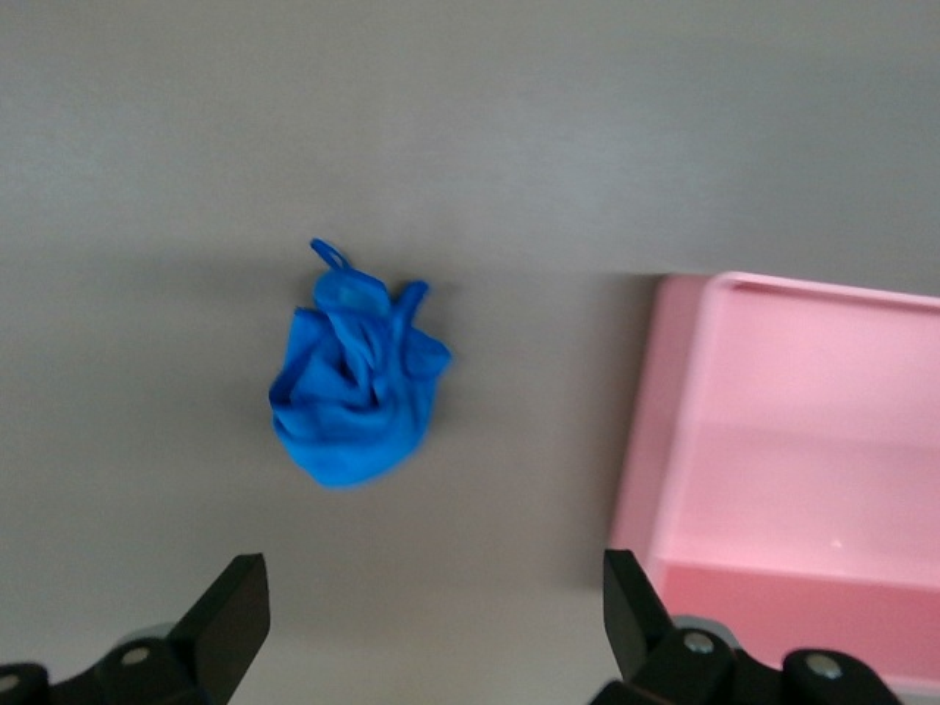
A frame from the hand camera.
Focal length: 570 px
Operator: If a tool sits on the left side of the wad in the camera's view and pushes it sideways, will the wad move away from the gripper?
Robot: No.
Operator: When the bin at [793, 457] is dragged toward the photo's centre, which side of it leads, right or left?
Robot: Left.
